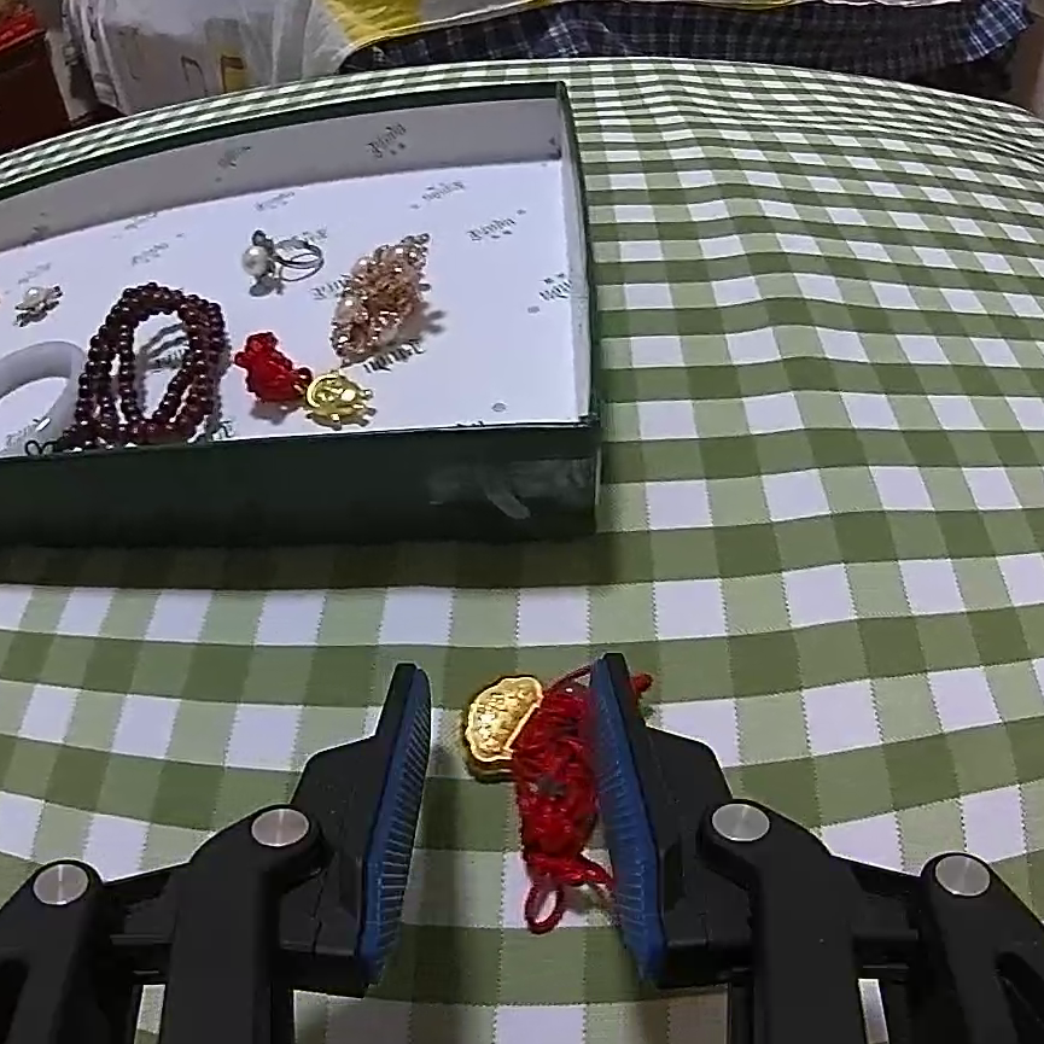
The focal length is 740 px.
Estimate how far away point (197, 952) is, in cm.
5.4
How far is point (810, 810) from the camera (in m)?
0.12
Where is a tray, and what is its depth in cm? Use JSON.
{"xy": [484, 431], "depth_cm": 13.7}
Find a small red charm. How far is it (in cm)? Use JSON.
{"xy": [275, 383], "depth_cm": 19.5}
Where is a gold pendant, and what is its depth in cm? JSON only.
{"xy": [497, 715], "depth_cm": 13.4}
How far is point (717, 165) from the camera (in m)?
0.29
